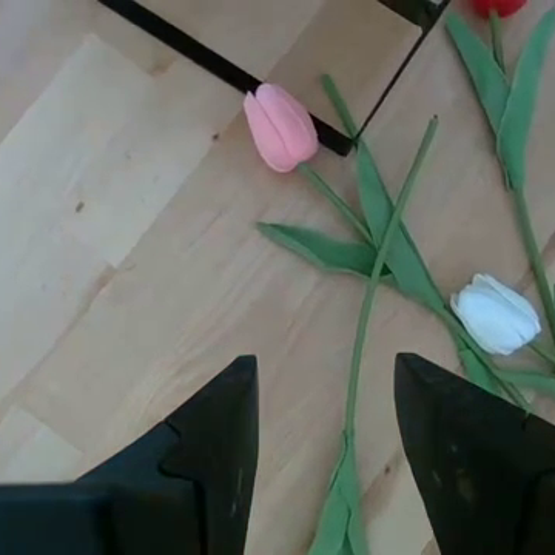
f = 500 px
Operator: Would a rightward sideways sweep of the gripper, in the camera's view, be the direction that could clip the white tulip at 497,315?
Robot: yes
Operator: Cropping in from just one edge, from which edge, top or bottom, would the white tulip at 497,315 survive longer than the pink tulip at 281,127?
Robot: top
